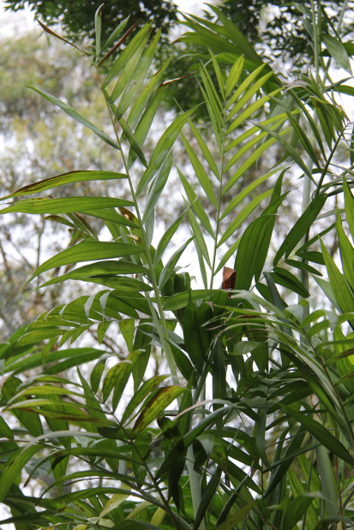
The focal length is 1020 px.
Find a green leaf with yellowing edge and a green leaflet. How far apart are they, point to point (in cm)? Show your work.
Green leaf with yellowing edge: pixel (87, 254), depth ≈ 202.1 cm
Green leaflet: pixel (76, 116), depth ≈ 212.7 cm
Offset in the image plane ≈ 29.1 cm
Depth offset = 212.7 − 202.1 = 10.6 cm
Total distance = √(offset in the image plane² + depth offset²) = √(29.1² + 10.6²) = 31.0 cm
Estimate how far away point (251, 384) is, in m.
2.113
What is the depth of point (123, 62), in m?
2.184
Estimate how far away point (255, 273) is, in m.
2.229
